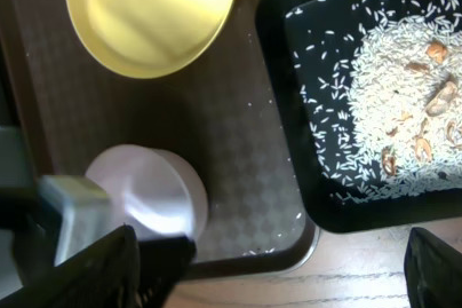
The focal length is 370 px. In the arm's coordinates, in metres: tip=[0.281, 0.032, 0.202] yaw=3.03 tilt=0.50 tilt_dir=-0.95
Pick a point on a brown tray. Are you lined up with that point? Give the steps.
Brown tray: pixel (200, 113)
Where the gripper would land: (361, 152)
Offset right in the picture ≈ -0.144 m
Offset up in the picture ≈ 0.028 m
Picture right, in the arm's axes = (cos(yaw), sin(yaw)) = (cos(3.03), sin(3.03)) = (-0.994, 0.111)
Picture up, in the arm's axes = (-sin(yaw), cos(yaw)) = (-0.111, -0.994)
Move = offset right * picture right + offset up * picture up = -0.144 * (-0.994, 0.111) + 0.028 * (-0.111, -0.994) = (0.140, -0.044) m
New position = tip + move = (0.281, 0.032) + (0.140, -0.044) = (0.421, -0.012) m
Distance to move = sqrt(0.140^2 + (-0.044)^2) = 0.147 m
Lined up (within 0.02 m)? 0.147 >= 0.02, so no
